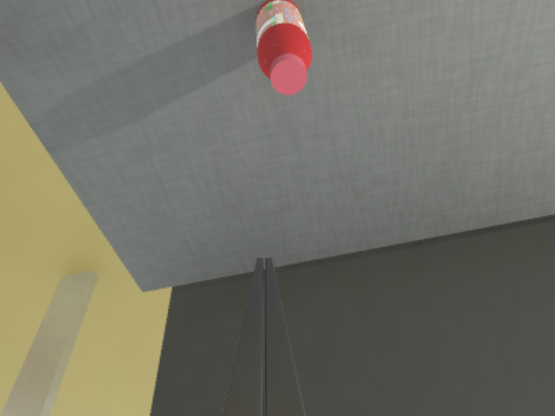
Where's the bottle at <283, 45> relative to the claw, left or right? Right.
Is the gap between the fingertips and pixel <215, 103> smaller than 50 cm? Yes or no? Yes.
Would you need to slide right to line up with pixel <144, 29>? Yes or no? No.
